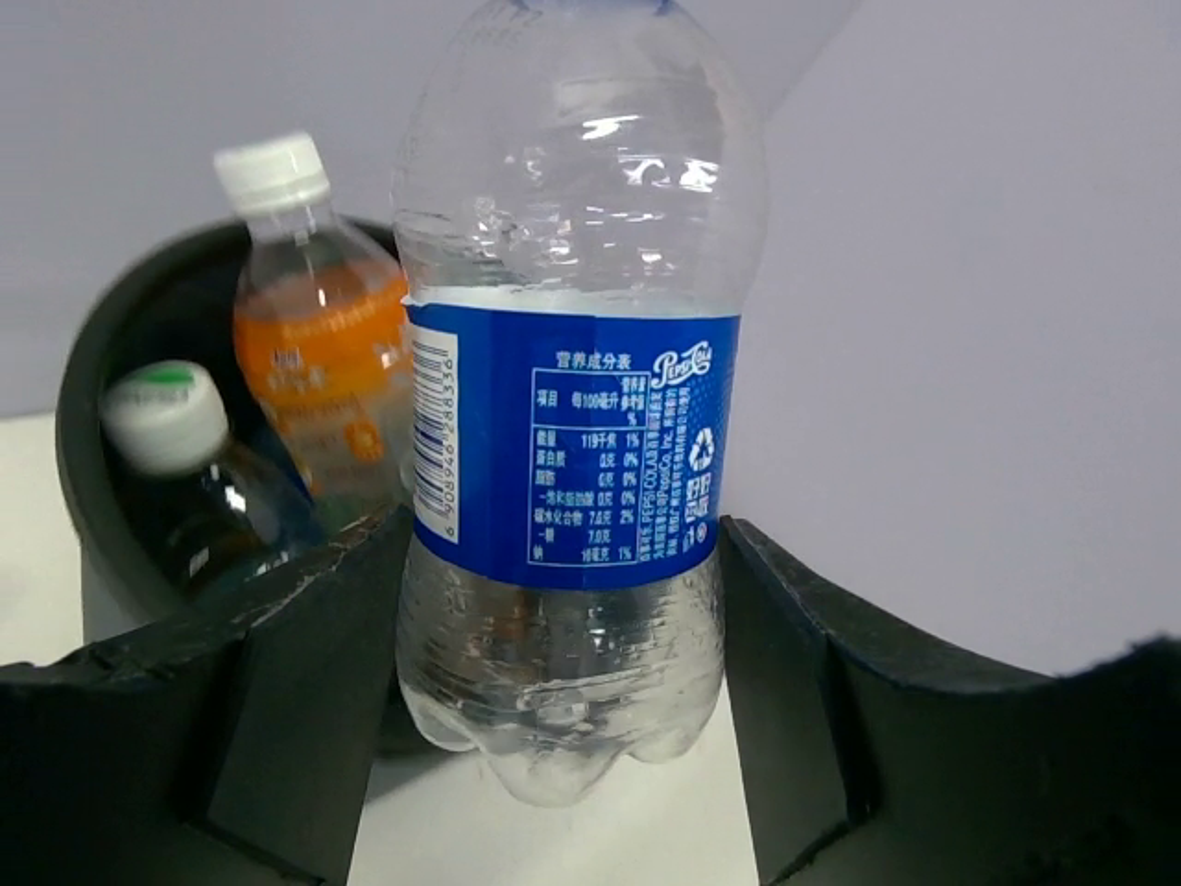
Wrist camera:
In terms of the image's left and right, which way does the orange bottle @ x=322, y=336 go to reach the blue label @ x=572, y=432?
right
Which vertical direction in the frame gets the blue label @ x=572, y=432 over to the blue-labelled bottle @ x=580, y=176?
up
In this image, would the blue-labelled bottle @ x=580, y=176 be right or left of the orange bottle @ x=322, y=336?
right
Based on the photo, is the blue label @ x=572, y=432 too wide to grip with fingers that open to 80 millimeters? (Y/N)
N
